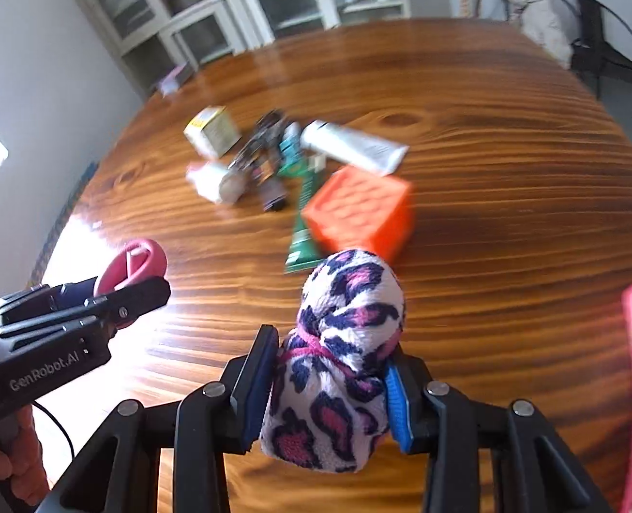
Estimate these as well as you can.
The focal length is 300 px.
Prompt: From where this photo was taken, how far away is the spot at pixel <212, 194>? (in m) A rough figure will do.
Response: It's about 0.29m away.

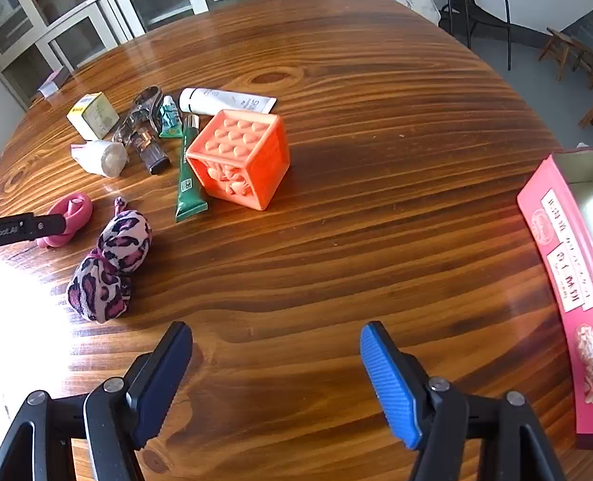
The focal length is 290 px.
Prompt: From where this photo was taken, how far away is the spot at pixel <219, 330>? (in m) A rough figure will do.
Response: It's about 0.18m away.

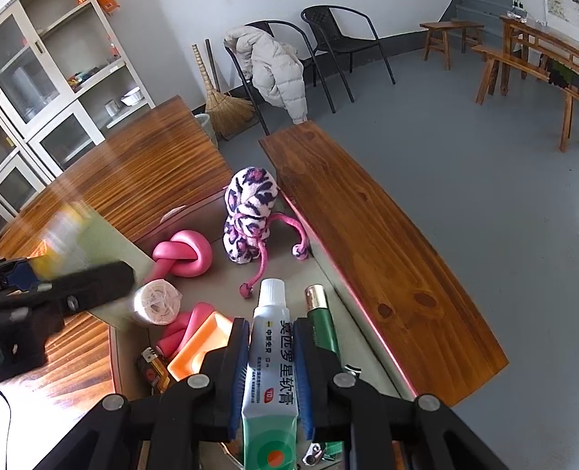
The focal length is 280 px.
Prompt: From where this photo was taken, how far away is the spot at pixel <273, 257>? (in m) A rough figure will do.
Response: It's about 0.26m away.

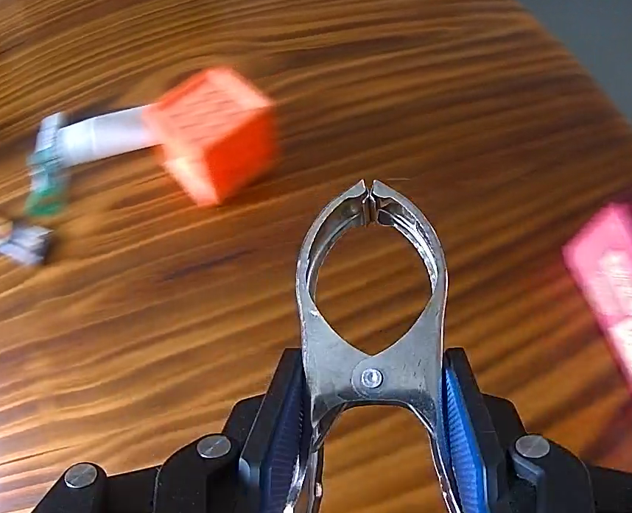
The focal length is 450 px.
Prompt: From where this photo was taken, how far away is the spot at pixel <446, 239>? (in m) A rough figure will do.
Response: It's about 0.26m away.

